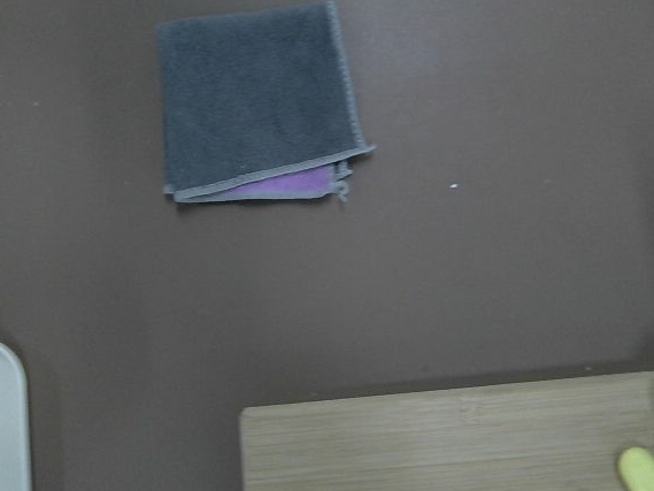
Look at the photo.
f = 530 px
Report the depth value at the spot at pixel 95,276.
A) 25 cm
B) 36 cm
B
Let me know the depth of the spot at pixel 58,84.
A) 19 cm
B) 10 cm
C) 5 cm
D) 36 cm
D
Camera-to-spot at pixel 269,90 range?
A) 21 cm
B) 35 cm
C) 12 cm
D) 7 cm
B
